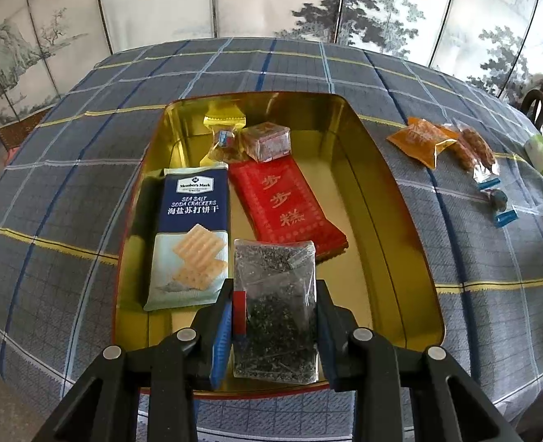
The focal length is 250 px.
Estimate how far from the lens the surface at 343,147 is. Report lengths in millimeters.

about 235 millimeters

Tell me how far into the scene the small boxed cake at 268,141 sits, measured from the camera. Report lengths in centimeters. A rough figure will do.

about 20 centimeters

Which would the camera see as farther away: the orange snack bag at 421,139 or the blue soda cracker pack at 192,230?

the orange snack bag

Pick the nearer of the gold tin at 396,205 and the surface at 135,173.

the gold tin at 396,205

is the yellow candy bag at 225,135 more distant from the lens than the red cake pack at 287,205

yep

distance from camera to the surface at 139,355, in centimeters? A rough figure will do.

about 7 centimeters

